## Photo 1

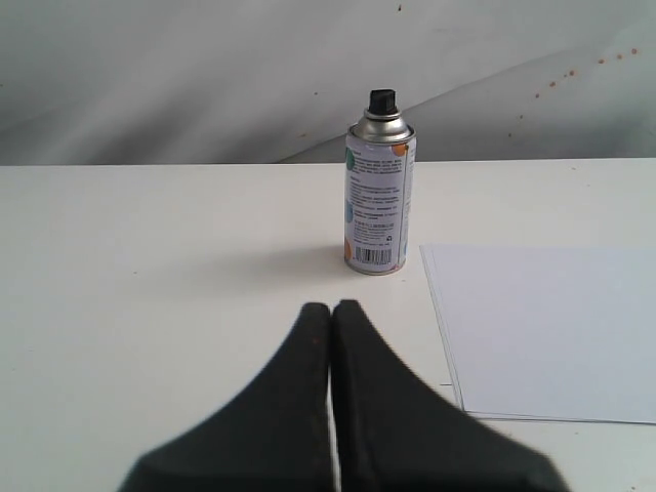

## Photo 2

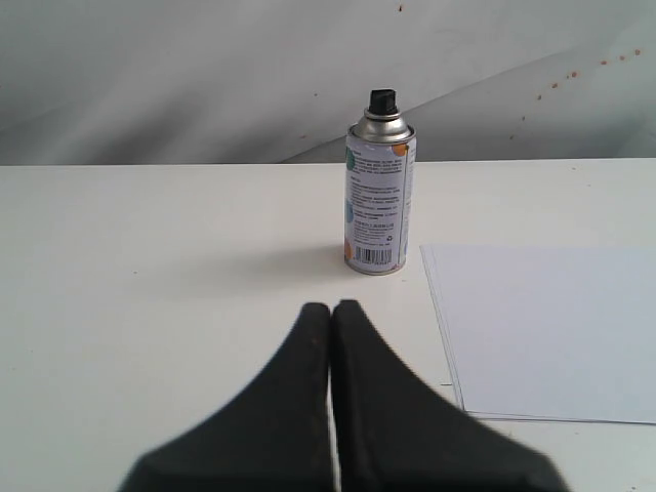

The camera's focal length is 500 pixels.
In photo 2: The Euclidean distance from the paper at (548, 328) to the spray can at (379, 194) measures 17.2 cm.
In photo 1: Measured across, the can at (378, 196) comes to 5.8 cm.
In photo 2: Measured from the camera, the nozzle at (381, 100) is 41.7 cm away.
